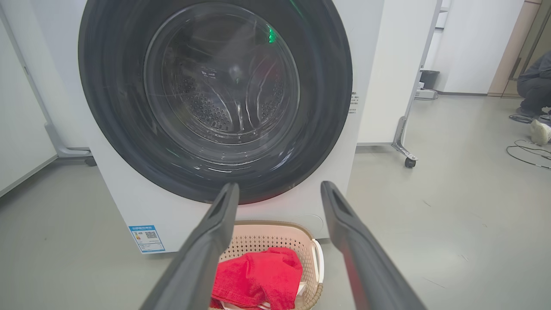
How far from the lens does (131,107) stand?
0.416 metres

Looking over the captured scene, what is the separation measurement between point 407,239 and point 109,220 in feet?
3.541

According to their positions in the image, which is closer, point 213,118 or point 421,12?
point 213,118

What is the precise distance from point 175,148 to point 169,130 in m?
0.042

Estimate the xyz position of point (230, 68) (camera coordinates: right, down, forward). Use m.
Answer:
(-0.098, -0.208, 0.449)

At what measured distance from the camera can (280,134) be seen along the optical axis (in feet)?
1.598

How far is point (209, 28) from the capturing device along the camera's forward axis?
39.8cm

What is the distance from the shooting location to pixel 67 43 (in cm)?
35.1

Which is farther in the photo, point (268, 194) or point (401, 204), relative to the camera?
point (401, 204)

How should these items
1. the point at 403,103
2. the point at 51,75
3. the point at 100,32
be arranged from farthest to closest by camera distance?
the point at 403,103 → the point at 51,75 → the point at 100,32

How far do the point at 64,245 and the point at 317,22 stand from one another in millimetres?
875

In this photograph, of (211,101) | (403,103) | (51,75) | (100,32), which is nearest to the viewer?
(100,32)

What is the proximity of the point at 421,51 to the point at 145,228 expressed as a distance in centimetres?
138.8

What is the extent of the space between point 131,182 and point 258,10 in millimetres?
470

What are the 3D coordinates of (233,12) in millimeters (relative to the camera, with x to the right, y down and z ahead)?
(-78, -278, 374)

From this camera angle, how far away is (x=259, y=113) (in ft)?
1.616

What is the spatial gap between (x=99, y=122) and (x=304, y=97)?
422mm

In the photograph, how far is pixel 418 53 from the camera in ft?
3.355

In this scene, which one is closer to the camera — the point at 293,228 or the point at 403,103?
the point at 293,228

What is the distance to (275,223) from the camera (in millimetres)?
561

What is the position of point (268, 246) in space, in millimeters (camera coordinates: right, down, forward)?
(-22, 224, 574)

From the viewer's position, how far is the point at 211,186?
48.9cm

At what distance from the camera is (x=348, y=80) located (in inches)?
15.51
